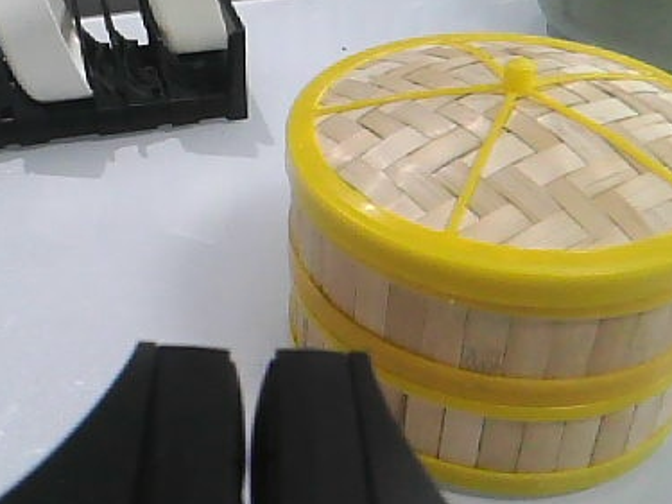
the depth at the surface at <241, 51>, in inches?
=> 26.7 in
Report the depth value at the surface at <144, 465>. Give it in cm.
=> 8.7 cm
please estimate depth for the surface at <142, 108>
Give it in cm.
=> 67.8 cm
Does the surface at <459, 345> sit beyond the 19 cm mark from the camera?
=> Yes
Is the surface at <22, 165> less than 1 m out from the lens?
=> Yes
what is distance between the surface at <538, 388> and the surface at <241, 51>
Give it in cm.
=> 39.0 cm
